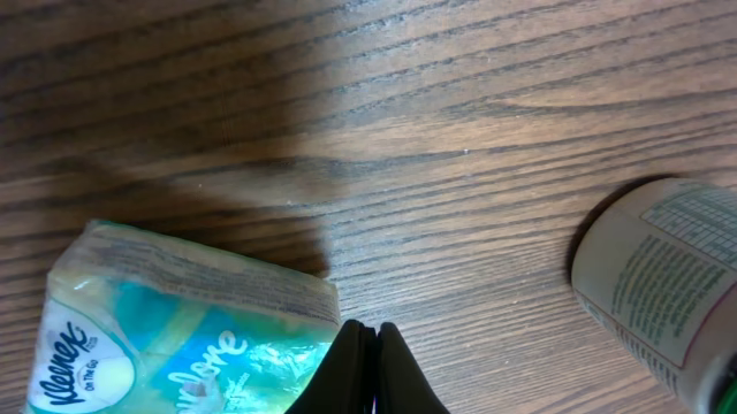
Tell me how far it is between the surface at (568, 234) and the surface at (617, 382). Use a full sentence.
The surface at (568, 234) and the surface at (617, 382) are 12.1 centimeters apart.
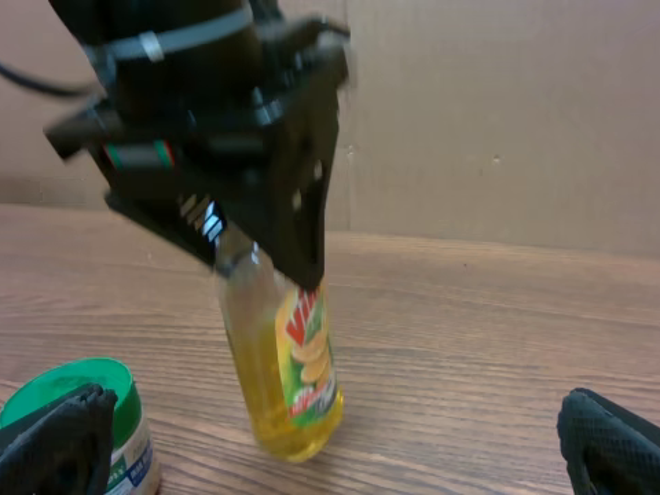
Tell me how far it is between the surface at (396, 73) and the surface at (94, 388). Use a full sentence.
The surface at (396, 73) and the surface at (94, 388) are 53.8 centimeters apart.
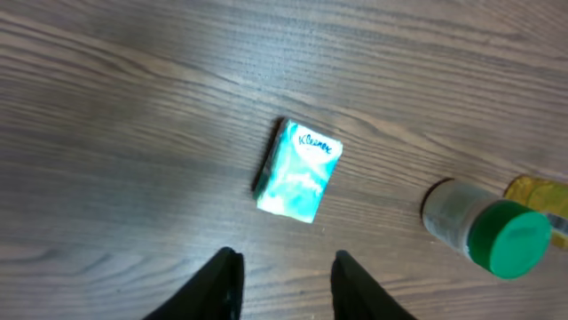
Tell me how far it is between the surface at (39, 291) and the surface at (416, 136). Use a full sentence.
The surface at (39, 291) and the surface at (416, 136) are 35.9 centimeters apart.
